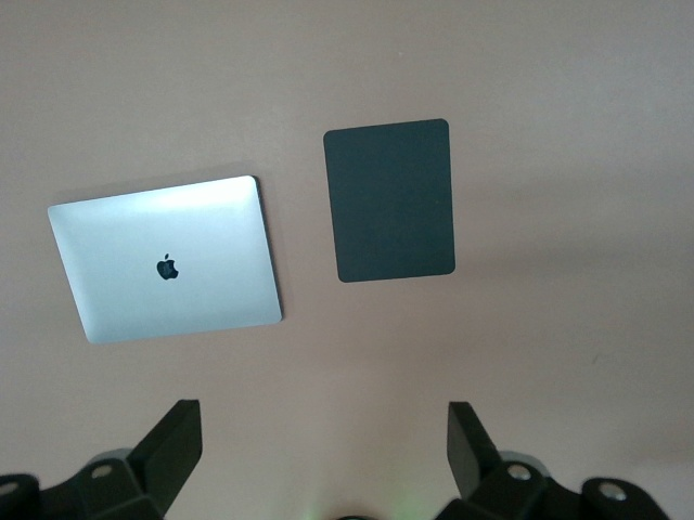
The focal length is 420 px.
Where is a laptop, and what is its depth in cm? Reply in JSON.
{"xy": [169, 260], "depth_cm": 59.8}
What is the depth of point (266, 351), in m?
0.63
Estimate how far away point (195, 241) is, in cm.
58.9
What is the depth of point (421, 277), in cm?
59.4
